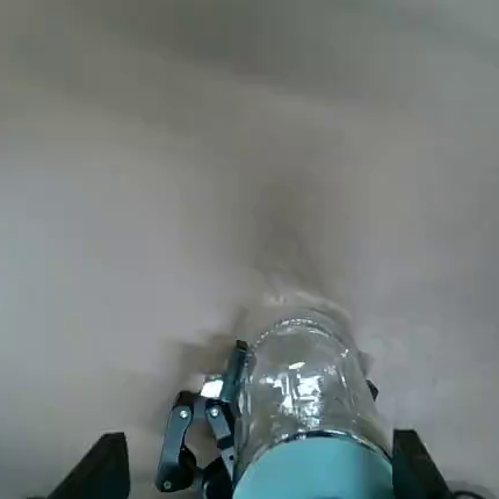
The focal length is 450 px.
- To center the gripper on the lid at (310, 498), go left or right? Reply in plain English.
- With the gripper as reference, the lid at (310, 498) sits to the right.
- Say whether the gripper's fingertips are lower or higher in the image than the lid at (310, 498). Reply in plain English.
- In the image, the gripper's fingertips appear higher than the lid at (310, 498).
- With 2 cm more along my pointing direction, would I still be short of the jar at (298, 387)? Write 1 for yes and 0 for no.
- 1
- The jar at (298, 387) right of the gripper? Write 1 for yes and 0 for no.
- 1
